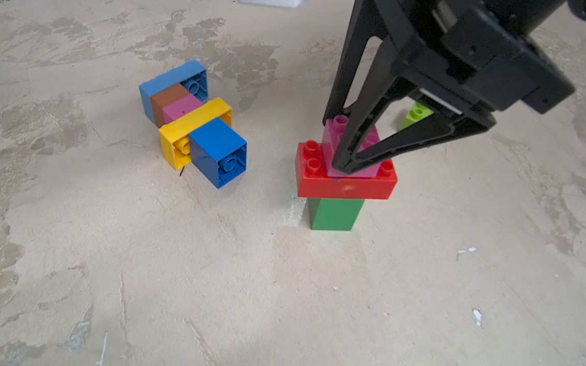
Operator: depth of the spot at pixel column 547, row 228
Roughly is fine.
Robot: About 12 in.
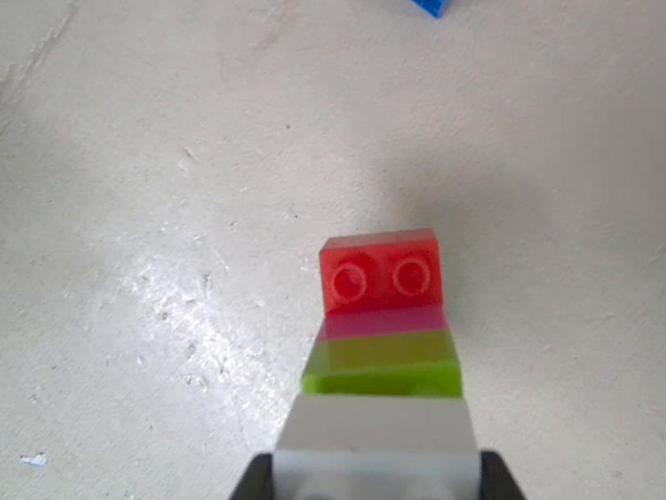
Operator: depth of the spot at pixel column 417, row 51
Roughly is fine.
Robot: About 8 in.
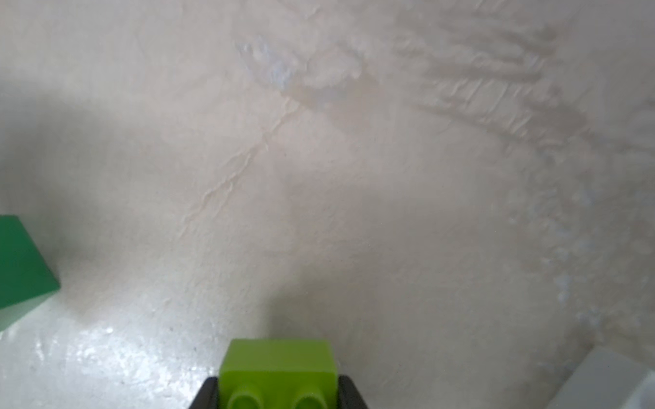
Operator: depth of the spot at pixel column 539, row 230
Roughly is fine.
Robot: About 5 in.
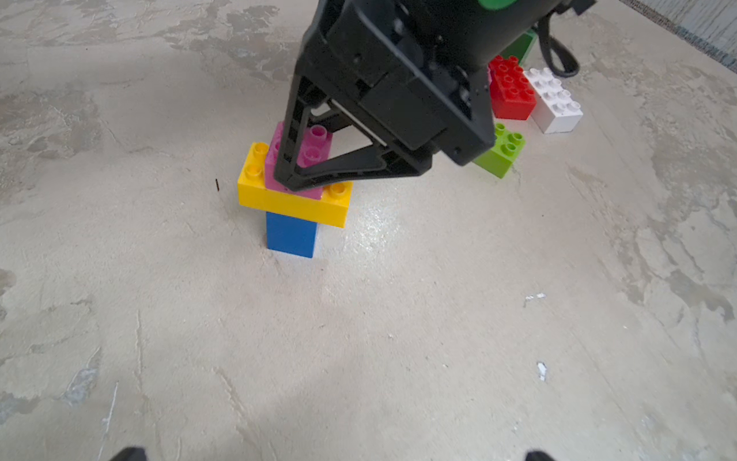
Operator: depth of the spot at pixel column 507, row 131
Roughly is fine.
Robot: About 13 in.
